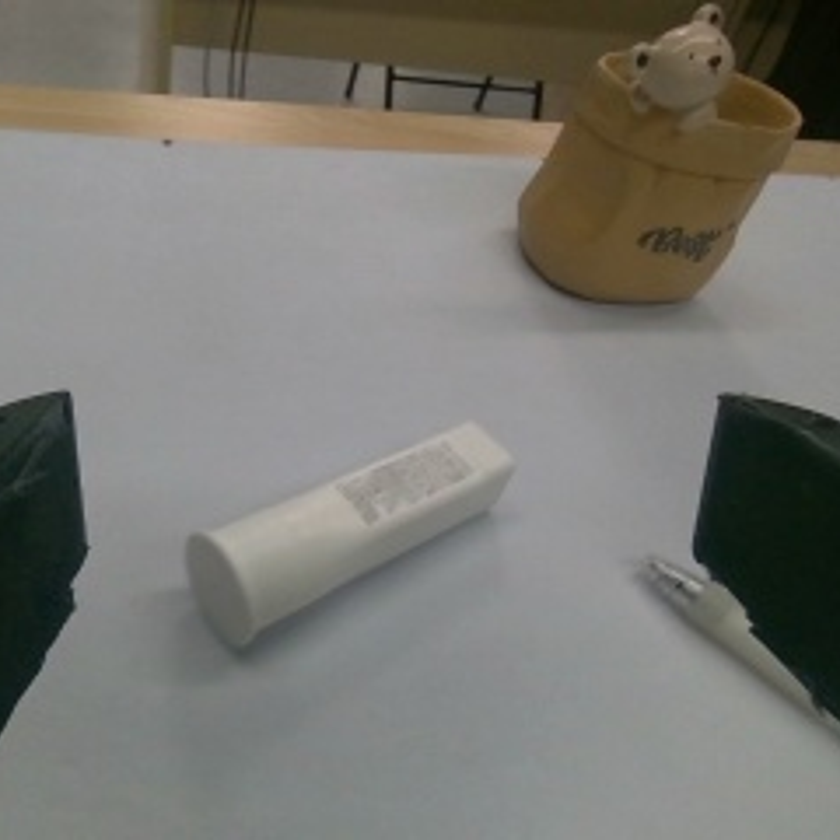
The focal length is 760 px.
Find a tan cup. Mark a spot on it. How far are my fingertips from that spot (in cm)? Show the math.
Where the fingertips would meet: at (378, 433), depth ≈ 11.2 cm
Tan cup: at (642, 187), depth ≈ 27.3 cm
Ahead = object depth − fingertip depth = 27.3 − 11.2 = 16.1 cm
Right of the fingertips ≈ 11.0 cm
Down from the fingertips ≈ -8.6 cm
Straight-line distance = √(ahead² + right² + down²) = √(16.1² + 11.0² + (-8.6)²) = 21.3 cm
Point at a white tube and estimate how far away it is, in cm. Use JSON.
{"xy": [278, 558], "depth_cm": 16.5}
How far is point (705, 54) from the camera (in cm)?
23.9
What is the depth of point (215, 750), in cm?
15.5
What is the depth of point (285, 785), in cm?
15.2
